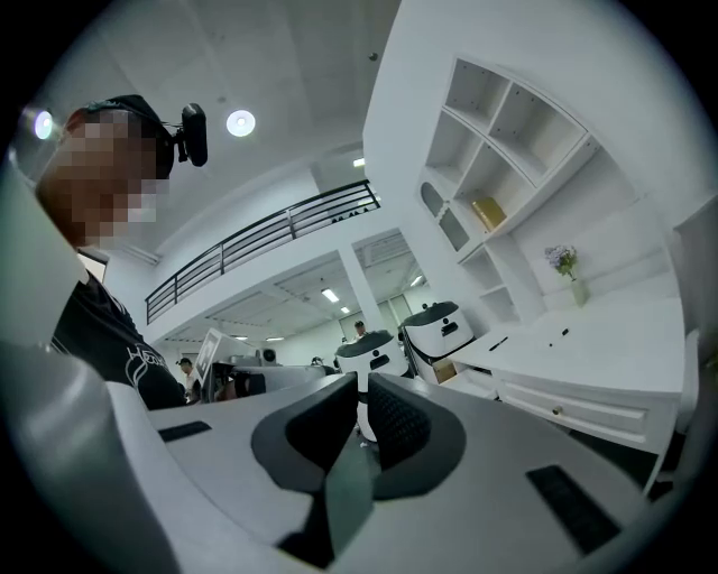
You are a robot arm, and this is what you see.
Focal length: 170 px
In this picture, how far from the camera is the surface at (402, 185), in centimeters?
191.6
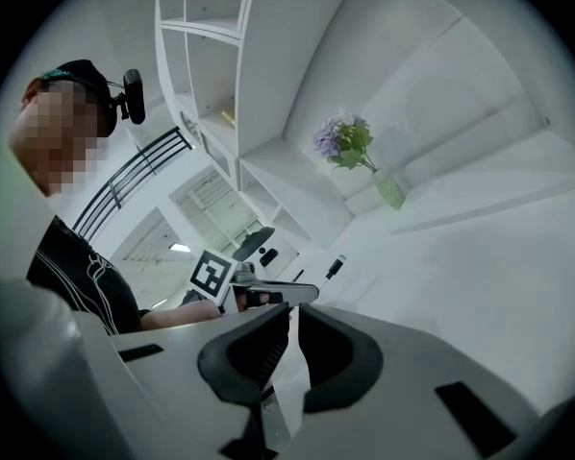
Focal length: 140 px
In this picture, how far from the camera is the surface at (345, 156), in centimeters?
31.4
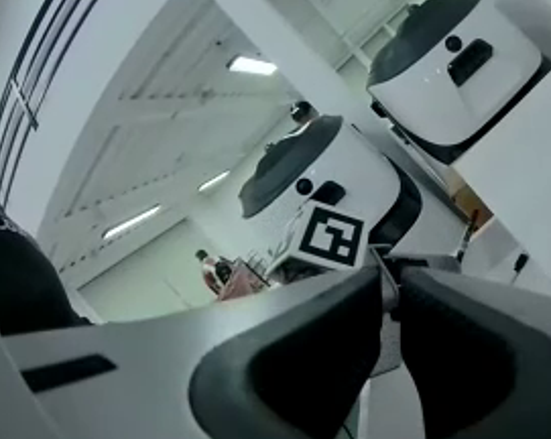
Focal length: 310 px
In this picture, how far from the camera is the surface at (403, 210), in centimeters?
101.4
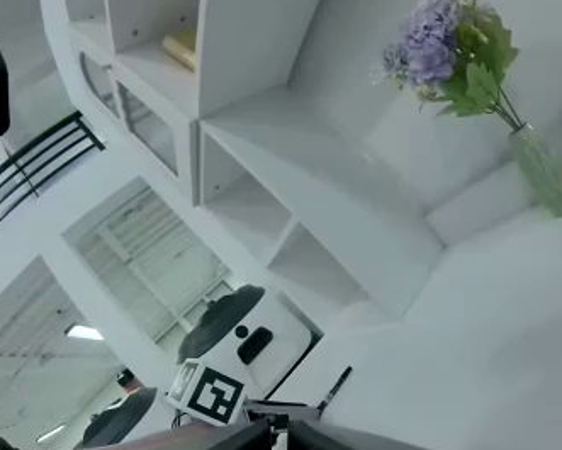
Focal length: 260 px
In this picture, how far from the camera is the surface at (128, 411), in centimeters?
73.6
